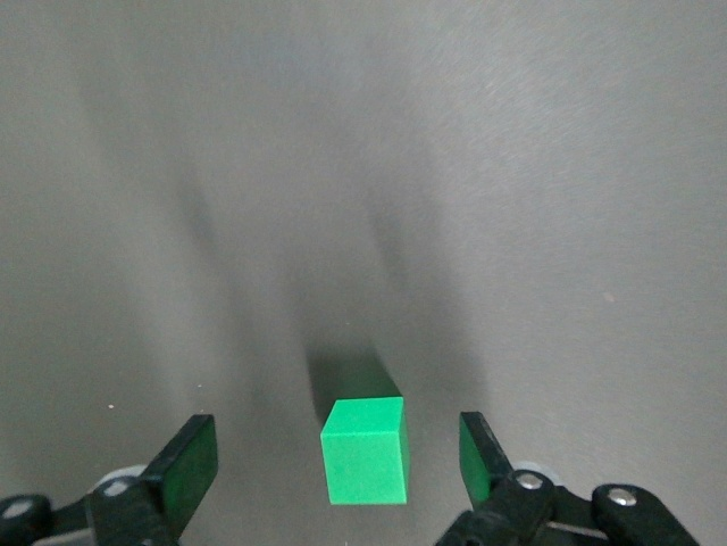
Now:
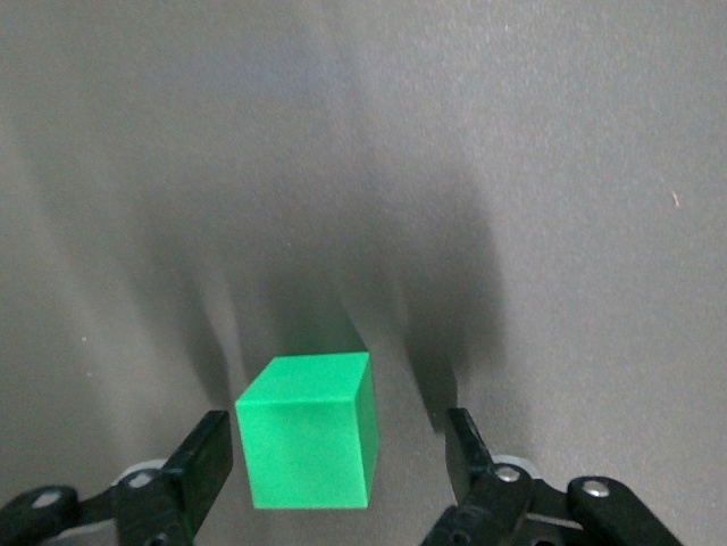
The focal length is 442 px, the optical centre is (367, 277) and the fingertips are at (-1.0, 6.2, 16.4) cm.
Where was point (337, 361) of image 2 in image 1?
[381, 403]
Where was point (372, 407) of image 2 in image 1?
[405, 435]
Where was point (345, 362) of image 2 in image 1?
[387, 404]
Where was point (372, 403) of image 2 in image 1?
[405, 432]
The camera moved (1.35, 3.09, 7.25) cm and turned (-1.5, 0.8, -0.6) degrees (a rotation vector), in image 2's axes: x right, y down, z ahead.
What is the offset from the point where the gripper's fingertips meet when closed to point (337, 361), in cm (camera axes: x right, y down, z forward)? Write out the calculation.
Same point in image 1: (381, 403)
Lens distortion: small
With the camera's turn undone = (381, 403) rotated by (1.5, -0.8, 0.6) degrees = (373, 391)
Shift in x = 373 - 337 = 36 px
Pixels from centre = 373 - 367 = 6 px
Depth = (focal length · move right - pixels from centre · move ahead) / shift = (442 · 1.35 - 6 · 7.25) / 36 = (596.7 - 43.5) / 36 = 553.2 / 36 = 15.4 cm
Right of the camera = (x - centre x) · depth / focal length = (337 - 367) · 15.4 / 442 = -1.0 cm
Down from the camera = (y - centre y) · depth / focal length = (361 - 277) · 15.4 / 442 = 2.9 cm
Offset = (right, down, depth) - fingertips = (-1.0, 2.9, 15.4) - (-1.0, 6.2, 16.4) = (0.0, -3.3, -1.0) cm
Would the fingertips close on that exact spot? no
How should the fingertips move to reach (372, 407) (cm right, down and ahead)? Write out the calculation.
Same point in image 1: (405, 435)
Lens distortion: small
With the camera's turn undone = (405, 435) rotated by (1.5, -0.8, 0.6) degrees = (397, 422)
Shift in x = 397 - 372 = 25 px
Pixels from centre = 397 - 367 = 30 px
Depth = (focal length · move right - pixels from centre · move ahead) / shift = (442 · 1.35 - 30 · 7.25) / 25 = (596.7 - 217.5) / 25 = 379.2 / 25 = 15.2 cm
Right of the camera = (x - centre x) · depth / focal length = (372 - 367) · 15.2 / 442 = 0.2 cm
Down from the camera = (y - centre y) · depth / focal length = (407 - 277) · 15.2 / 442 = 4.5 cm
Offset = (right, down, depth) - fingertips = (0.2, 4.5, 15.2) - (-1.0, 6.2, 16.4) = (1.2, -1.7, -1.2) cm
Would the fingertips close on that exact spot? no
